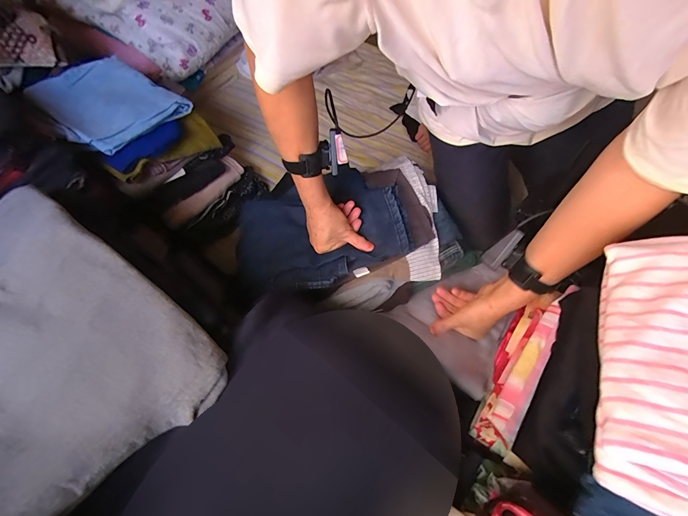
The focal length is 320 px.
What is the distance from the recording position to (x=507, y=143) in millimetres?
589

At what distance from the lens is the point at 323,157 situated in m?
0.51

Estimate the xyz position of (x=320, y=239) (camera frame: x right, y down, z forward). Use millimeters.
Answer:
(-40, -32, 557)

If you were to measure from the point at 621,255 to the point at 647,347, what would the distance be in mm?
101

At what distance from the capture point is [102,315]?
0.37 m

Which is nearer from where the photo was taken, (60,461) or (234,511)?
(60,461)

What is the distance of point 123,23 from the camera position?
829mm

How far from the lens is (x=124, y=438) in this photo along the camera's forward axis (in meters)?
0.34

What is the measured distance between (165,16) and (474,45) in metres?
0.98

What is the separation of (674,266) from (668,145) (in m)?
0.11

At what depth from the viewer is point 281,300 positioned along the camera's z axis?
1.503ft

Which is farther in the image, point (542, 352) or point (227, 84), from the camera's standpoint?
point (227, 84)

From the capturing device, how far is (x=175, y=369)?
0.37 meters

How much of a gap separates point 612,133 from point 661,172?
14.52 inches

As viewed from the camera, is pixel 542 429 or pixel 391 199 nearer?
pixel 542 429

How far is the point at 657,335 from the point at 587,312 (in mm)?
178

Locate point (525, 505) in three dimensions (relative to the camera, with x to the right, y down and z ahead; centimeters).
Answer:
(16.3, 22.2, 29.2)

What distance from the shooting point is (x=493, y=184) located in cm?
66.4

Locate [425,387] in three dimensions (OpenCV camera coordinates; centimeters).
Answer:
(12.6, 20.0, 50.1)

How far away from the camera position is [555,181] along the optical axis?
67.2 centimetres

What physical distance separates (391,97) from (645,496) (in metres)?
1.10

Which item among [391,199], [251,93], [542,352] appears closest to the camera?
[542,352]

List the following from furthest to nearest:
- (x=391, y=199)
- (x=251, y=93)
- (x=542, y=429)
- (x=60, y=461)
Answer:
(x=251, y=93)
(x=391, y=199)
(x=542, y=429)
(x=60, y=461)
